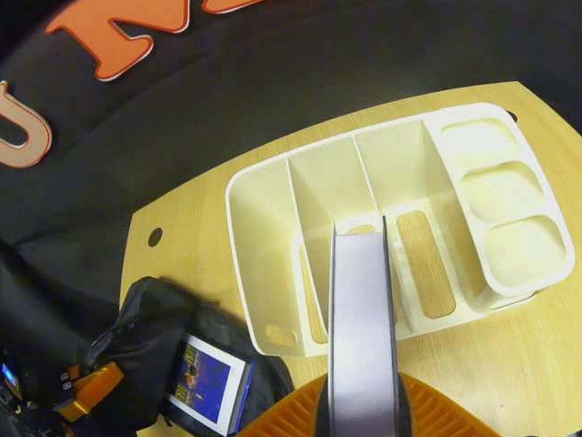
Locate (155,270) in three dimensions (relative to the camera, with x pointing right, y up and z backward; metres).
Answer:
(-0.331, -0.125, -0.637)

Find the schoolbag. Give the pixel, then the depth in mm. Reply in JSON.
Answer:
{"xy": [144, 353], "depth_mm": 319}

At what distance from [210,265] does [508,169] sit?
0.519m

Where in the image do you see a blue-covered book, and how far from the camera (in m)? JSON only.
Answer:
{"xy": [207, 381], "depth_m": 0.376}

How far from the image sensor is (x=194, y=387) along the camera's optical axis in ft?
1.249

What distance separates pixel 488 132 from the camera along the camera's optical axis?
0.832 feet

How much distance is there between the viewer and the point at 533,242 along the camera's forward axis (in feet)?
0.650

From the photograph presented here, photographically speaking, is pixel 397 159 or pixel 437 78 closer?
pixel 397 159

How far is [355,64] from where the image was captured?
46.4 centimetres

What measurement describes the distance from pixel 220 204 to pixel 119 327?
0.386 metres

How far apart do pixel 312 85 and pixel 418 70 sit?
0.695ft

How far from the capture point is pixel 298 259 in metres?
0.459

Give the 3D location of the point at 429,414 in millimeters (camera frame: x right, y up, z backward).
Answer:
(50, -86, -80)

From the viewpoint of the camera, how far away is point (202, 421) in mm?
345

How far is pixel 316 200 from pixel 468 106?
0.237 meters

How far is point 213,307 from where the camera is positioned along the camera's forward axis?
49.7 centimetres

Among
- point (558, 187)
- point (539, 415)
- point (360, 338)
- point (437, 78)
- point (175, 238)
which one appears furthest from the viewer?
point (175, 238)

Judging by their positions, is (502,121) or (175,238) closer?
(502,121)

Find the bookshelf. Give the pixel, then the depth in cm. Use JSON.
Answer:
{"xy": [398, 226], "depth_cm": 41.2}

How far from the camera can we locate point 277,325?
346 millimetres
